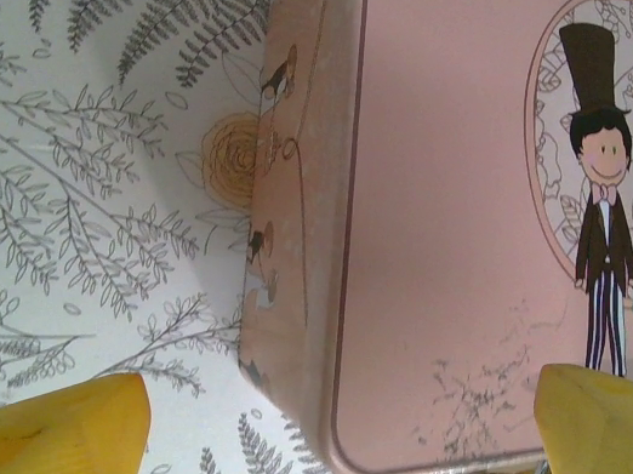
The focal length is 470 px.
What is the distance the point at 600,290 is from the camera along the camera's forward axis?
15.3 cm

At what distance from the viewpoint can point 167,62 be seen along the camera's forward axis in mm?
180

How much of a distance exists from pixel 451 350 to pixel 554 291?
0.04 metres

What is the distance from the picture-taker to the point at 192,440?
181 millimetres

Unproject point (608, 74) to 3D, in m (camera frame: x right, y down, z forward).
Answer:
(0.101, -0.056, 0.157)

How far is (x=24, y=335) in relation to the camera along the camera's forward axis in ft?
0.53

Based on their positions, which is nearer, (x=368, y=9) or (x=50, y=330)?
(x=368, y=9)

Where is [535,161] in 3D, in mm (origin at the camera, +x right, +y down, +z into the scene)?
(67, -23, 141)

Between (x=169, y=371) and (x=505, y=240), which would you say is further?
(x=169, y=371)

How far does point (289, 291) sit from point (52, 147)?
0.10m

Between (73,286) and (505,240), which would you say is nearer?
(505,240)

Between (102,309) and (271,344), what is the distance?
6.4 cm

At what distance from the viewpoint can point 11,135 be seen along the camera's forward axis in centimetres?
15.9

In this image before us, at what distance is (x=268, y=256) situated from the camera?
6.49 inches

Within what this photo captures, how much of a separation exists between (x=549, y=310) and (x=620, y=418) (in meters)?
0.08

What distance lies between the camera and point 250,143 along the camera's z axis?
19.3 cm

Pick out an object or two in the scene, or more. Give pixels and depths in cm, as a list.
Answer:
- tin (450, 232): 12.8 cm

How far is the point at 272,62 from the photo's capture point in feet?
0.60
